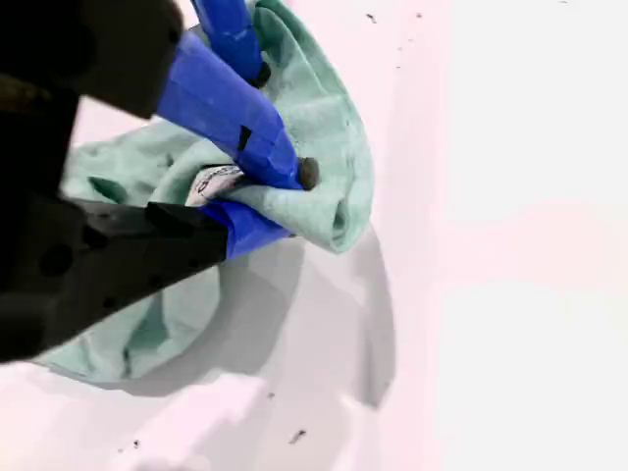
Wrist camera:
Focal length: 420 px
- Estimate how far point (185, 445) lies from point (284, 388) in the physical scene. (in cm) Roughly is fine.
- 5 cm
- How far does the camera sit from point (228, 305) in cm? Roughly is fine.
- 18 cm
- Tell me if point (185, 445) is nearer to the camera than 10 cm. Yes or no?
- no
- If I'm looking through this camera, how far away is point (284, 388) in cm? Roughly is fine.
- 16 cm
- How far away does point (406, 346) sit from the point where this was shot in cm? Roughly is fine.
- 15 cm
- what is distance of point (512, 318) to the camera
(in cm) Roughly is fine.
- 15 cm
- Measure the straight-line distance from point (228, 305) to point (428, 272). (in cm) Roughly is fine.
- 9 cm
